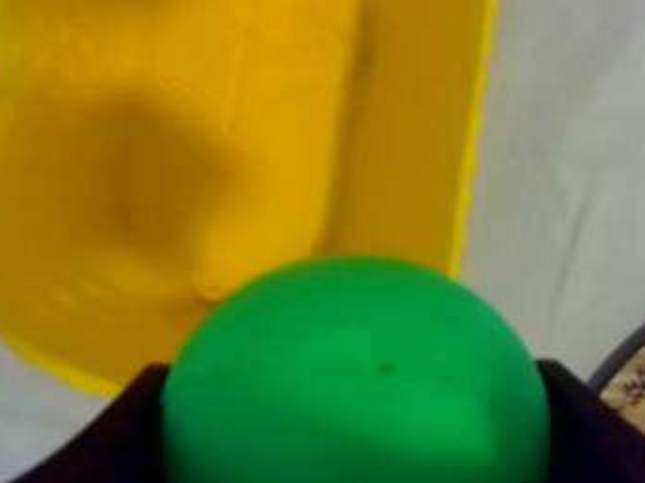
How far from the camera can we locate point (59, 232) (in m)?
0.32

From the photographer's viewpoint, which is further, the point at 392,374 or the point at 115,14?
the point at 115,14

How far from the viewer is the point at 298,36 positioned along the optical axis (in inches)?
14.04

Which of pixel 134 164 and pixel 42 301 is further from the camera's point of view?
pixel 134 164

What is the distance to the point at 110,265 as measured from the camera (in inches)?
13.80

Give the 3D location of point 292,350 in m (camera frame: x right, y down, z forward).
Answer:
(-0.005, 0.017, 0.112)

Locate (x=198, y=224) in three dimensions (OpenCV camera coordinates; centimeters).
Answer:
(-6.2, -0.9, 36.2)

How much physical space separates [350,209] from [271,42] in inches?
3.67

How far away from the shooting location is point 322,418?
0.11 metres

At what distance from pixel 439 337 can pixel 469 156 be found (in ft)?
0.52

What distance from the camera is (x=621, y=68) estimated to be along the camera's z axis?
14.75 inches

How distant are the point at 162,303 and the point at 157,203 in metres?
0.05

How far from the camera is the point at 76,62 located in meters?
0.32

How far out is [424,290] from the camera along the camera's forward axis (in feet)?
0.40

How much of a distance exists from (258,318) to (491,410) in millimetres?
40

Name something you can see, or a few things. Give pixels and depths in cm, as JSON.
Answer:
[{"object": "pear", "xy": [354, 416], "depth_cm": 10.6}]

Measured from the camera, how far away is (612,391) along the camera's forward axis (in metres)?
0.37
